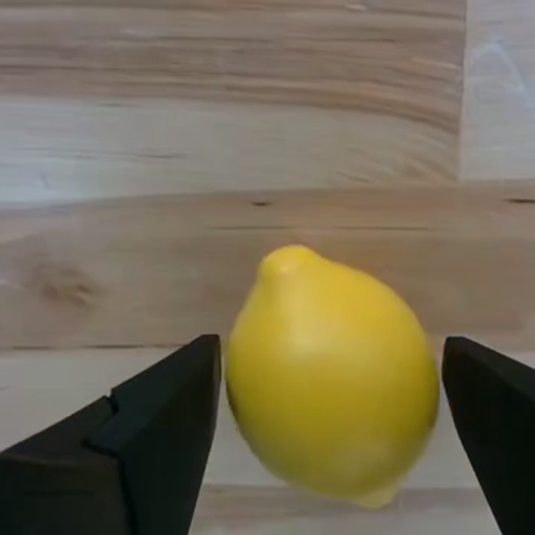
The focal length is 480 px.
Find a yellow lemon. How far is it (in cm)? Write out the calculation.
Pixel: (330, 373)
Edge pixels: (230, 336), (435, 424)
Size in the image = √((435 − 230)² + (424 − 336)²) = 223 px
Physical size ≈ 5.1 cm
Distance from the camera = focal length × physical size ÷ size in the image = 480 × 5.1 ÷ 223 = 11.0 cm
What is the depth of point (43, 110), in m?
0.117
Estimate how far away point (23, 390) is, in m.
0.149
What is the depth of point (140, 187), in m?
0.123
